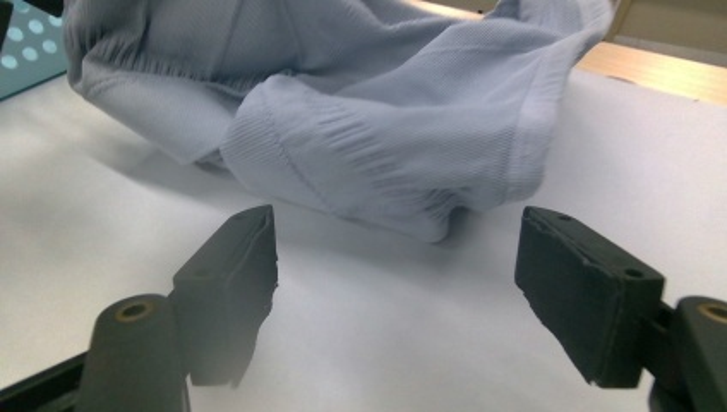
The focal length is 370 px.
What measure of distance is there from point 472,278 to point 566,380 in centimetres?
5.3

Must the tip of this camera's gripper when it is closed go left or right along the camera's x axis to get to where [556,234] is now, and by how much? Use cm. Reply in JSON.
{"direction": "right", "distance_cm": 3.4}

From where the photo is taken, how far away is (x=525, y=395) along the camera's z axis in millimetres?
140

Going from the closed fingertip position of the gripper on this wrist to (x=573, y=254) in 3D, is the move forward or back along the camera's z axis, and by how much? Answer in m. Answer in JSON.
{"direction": "back", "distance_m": 0.036}

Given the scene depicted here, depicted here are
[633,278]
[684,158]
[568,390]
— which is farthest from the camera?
[684,158]

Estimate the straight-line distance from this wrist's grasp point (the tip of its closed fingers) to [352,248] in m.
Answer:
0.08

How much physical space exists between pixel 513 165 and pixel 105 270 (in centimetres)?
19.6

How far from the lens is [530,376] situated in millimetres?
144

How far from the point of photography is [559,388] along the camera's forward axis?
141mm

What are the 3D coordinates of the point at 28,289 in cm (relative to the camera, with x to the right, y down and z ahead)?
(-16.2, 4.1, 18.0)

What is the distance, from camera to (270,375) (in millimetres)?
149

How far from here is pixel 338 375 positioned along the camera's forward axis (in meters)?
0.15

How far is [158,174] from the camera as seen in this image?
0.750 feet

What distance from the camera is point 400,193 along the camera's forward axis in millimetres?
166

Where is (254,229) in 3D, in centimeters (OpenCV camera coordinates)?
(-2.5, 0.6, 8.6)

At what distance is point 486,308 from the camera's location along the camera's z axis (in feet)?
0.54

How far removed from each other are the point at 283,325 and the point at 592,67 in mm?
336

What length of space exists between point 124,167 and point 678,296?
0.31 m

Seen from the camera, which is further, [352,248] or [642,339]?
[352,248]

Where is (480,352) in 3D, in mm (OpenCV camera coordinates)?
(48, 60, 151)

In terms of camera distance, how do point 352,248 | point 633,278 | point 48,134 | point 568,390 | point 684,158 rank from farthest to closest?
point 48,134 → point 684,158 → point 352,248 → point 568,390 → point 633,278

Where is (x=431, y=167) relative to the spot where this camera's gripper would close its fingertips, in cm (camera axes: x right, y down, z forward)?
(1.9, -2.2, 4.0)

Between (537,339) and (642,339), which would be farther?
(537,339)

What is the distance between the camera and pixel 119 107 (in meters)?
0.20

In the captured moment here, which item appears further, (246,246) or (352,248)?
(352,248)

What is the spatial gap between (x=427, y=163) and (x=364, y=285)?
0.208 feet

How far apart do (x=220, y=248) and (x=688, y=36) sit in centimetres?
154.1
